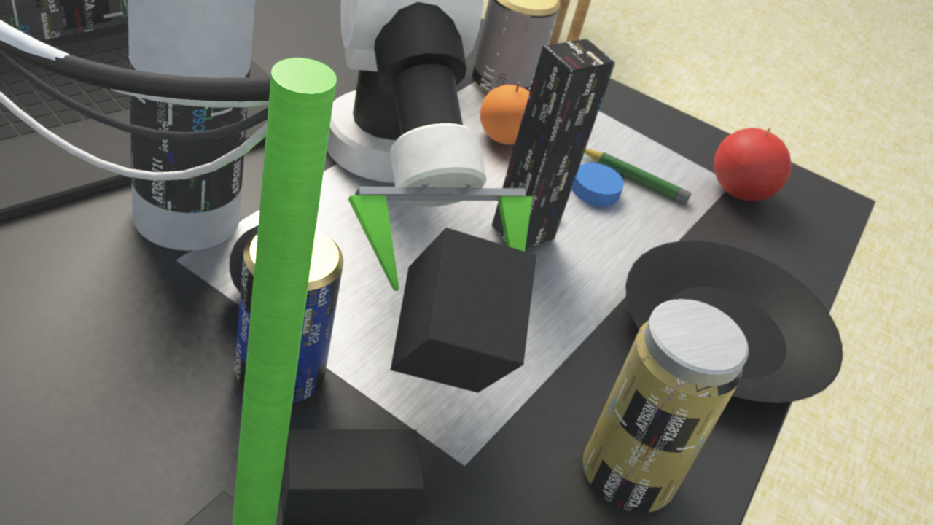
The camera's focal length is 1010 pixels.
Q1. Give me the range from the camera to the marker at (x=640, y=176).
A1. 1.019 m

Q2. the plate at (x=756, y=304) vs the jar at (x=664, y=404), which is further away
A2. the plate

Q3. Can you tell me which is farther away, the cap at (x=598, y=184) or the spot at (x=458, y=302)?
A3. the cap at (x=598, y=184)

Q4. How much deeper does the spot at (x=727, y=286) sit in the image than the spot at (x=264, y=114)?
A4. 0.518 m

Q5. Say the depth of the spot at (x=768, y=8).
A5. 3.369 m

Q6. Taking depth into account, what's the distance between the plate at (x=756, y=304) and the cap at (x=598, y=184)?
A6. 0.190 m

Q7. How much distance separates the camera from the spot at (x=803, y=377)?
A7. 0.841 m

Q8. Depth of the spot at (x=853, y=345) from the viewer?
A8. 2.156 m

